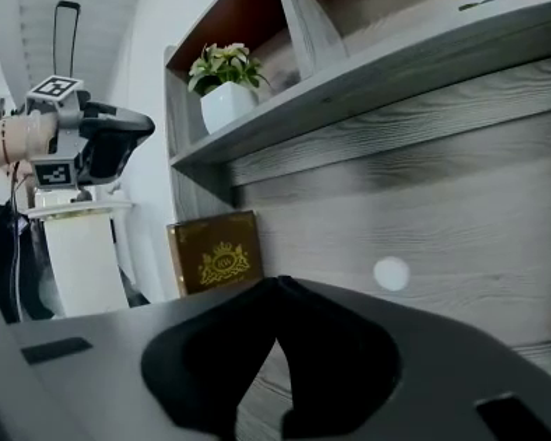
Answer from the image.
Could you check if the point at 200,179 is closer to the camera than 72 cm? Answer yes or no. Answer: yes
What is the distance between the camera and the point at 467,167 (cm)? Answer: 18.0 cm
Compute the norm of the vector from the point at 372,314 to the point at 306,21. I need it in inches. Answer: 9.6 in
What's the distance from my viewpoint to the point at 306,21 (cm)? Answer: 15.0 cm
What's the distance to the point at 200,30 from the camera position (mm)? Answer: 250 mm
